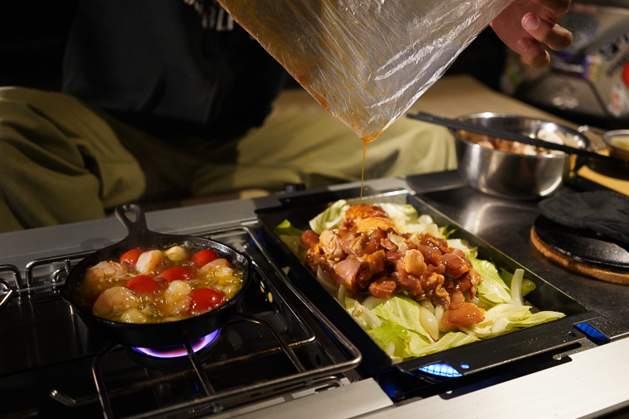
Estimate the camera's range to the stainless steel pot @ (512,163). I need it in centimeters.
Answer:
Around 91.8 cm.
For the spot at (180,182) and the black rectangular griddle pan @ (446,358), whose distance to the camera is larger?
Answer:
The spot at (180,182).
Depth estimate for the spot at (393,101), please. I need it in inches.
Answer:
Around 28.4 in.
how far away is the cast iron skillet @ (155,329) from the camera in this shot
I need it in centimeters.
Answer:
Around 59.8 cm.
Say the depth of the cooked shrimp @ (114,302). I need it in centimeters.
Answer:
Around 62.5 cm.
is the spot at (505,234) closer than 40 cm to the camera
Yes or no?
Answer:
No.
